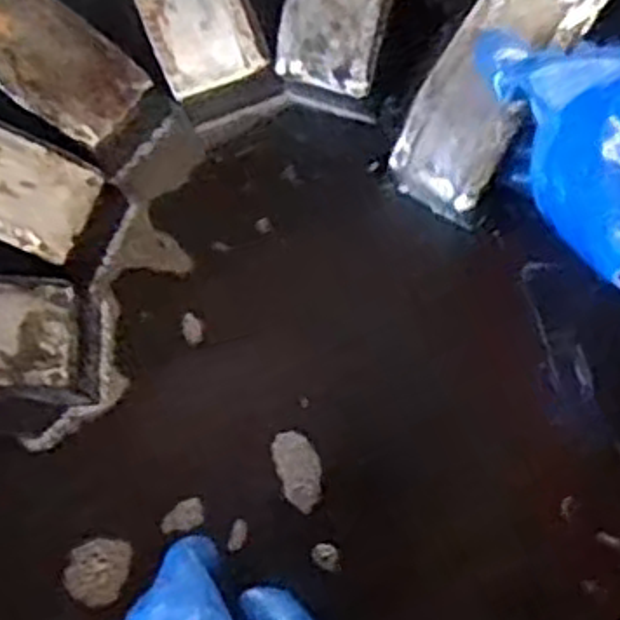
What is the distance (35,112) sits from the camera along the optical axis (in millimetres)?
577

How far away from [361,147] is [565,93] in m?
0.177

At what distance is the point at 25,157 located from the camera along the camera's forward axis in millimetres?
569

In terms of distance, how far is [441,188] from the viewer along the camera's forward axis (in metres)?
0.559

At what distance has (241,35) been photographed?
581mm

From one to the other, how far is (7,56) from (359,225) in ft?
0.717

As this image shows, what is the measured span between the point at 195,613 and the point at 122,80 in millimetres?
304

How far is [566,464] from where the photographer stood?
0.648m

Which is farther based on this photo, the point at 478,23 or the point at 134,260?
the point at 134,260

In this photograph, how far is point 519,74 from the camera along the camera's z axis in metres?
0.501

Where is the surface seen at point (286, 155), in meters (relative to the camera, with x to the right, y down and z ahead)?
(-0.013, -0.095, 0.632)

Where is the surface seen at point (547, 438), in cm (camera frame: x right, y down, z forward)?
(15.7, 8.5, 64.7)

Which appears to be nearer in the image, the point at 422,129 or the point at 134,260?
the point at 422,129

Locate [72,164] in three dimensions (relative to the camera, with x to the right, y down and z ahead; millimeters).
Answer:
(-129, -79, 574)

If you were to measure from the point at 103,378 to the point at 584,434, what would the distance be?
307 millimetres

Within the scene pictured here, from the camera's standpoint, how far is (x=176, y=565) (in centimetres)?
48.3

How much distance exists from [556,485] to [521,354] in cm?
9.1

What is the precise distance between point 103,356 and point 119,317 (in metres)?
0.025

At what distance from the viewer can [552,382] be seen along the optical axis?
644 mm

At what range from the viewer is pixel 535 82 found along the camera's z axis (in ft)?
1.589
